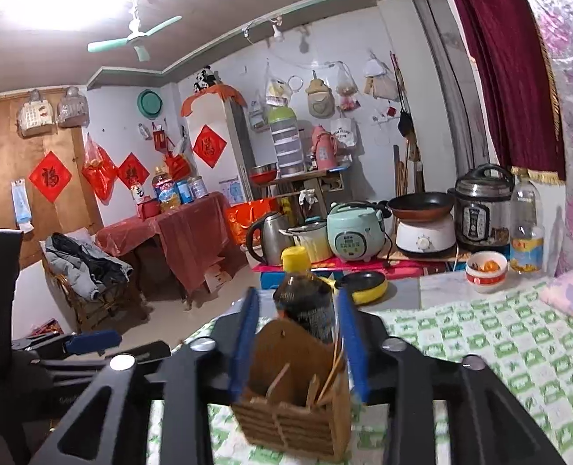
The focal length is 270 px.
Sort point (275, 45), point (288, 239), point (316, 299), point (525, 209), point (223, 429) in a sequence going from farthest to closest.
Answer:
point (275, 45), point (288, 239), point (525, 209), point (223, 429), point (316, 299)

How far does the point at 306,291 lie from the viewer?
1.035 ft

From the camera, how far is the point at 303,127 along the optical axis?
241.5cm

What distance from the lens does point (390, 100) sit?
204.6cm

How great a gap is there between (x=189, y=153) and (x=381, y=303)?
2883 millimetres

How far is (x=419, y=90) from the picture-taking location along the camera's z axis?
1781 mm

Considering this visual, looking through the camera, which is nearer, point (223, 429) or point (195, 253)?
point (223, 429)

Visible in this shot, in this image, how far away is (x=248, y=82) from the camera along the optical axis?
97.74 inches

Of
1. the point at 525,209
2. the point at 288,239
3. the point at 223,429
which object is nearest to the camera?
the point at 223,429

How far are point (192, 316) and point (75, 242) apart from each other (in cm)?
107.3

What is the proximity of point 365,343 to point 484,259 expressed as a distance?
2.361 feet

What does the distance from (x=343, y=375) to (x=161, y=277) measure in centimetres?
270.1

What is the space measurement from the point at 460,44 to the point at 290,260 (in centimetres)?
250.6

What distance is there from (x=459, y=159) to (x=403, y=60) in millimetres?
947

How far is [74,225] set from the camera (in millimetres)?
1851

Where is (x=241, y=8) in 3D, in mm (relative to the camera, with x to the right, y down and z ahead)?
(-387, -1797, 1606)

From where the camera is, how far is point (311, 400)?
0.25 m

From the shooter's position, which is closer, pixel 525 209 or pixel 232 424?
pixel 232 424

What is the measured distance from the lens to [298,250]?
1.074ft

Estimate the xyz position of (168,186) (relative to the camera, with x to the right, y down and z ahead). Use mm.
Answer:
(-865, -331, 1828)

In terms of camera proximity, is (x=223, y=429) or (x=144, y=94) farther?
(x=144, y=94)

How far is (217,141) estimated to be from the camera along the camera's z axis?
246.1 centimetres

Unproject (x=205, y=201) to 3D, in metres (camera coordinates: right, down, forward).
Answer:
(-0.653, -0.243, 2.092)
